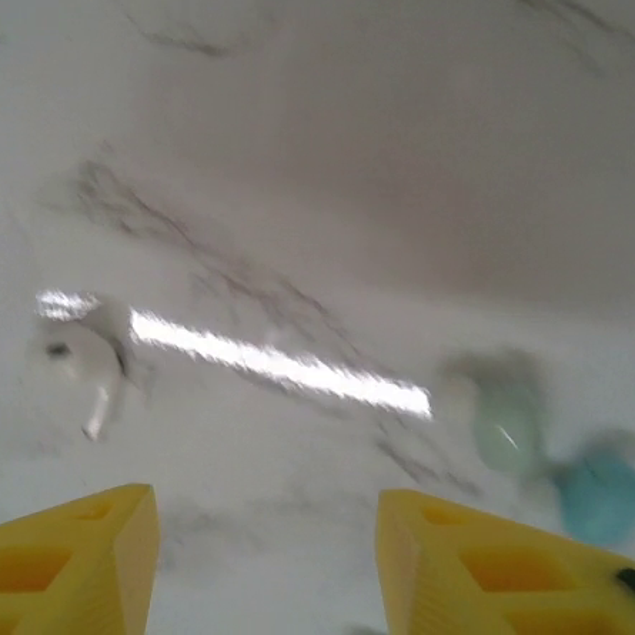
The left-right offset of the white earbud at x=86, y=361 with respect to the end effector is 4.5 cm to the left.
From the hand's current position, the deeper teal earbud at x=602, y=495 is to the right.
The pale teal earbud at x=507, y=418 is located 6.4 cm from the end effector's fingertips.
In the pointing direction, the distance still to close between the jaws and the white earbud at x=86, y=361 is 4.9 cm.
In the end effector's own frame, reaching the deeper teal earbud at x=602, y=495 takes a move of 7.6 cm to the right, 2.3 cm down and 2.6 cm forward.
